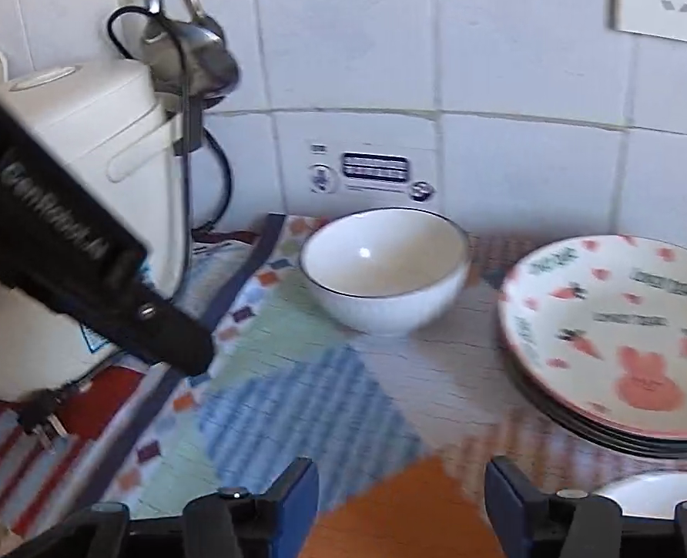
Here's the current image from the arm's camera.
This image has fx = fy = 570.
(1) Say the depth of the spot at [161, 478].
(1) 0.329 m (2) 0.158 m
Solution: (1) 0.329 m
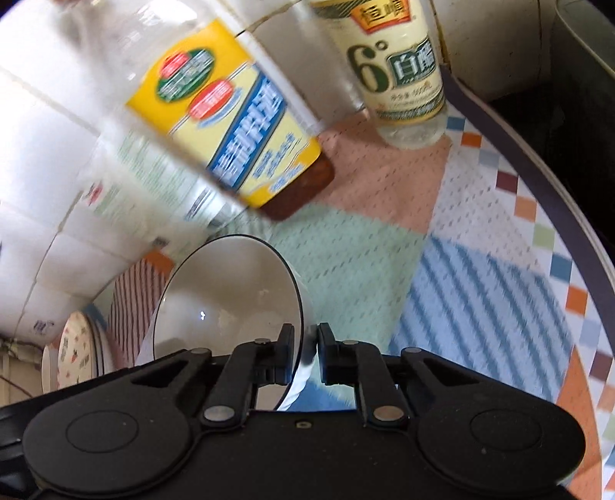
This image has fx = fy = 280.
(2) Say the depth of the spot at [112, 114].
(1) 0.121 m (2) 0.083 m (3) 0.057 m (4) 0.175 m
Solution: (4) 0.175 m
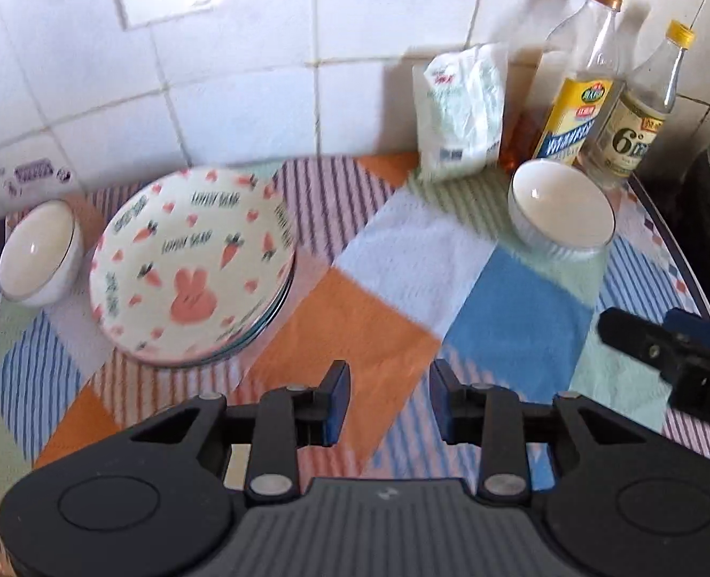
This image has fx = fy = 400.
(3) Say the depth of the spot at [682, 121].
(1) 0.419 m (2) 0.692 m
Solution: (1) 0.419 m
